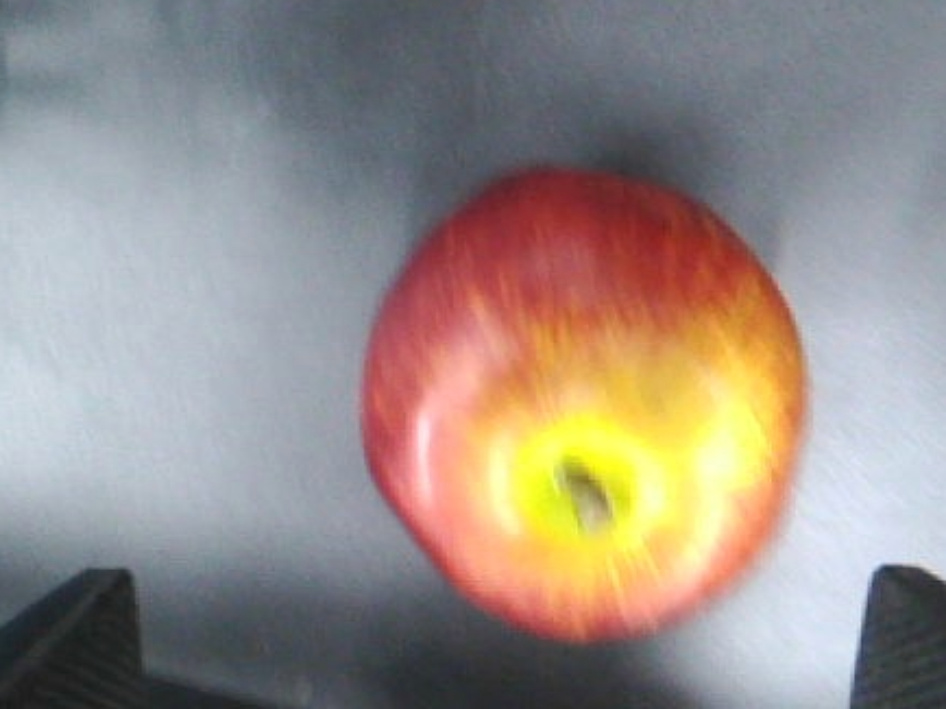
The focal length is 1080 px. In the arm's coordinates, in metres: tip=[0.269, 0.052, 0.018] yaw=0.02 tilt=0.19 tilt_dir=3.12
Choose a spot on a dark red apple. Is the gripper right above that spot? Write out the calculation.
Dark red apple: pixel (587, 402)
Where the gripper would land: (558, 515)
Error right in the image ≈ 0.003 m
Error up in the image ≈ 0.016 m
Image right, in the arm's axes = (cos(yaw), sin(yaw)) = (cos(0.02), sin(0.02)) = (1.000, 0.020)
Image up, in the arm's axes = (-sin(yaw), cos(yaw)) = (-0.020, 1.000)
Move = error right · image right + error up · image up = 0.003 · (1.000, 0.020) + 0.016 · (-0.020, 1.000) = (0.003, 0.016) m
Goal = tip + move = (0.269, 0.052) + (0.003, 0.016) = (0.272, 0.068) m
Distance to move = √(0.003² + 0.016²) = 0.016 m
Lined up (within 0.02 m)? 0.016 < 0.02, so yes
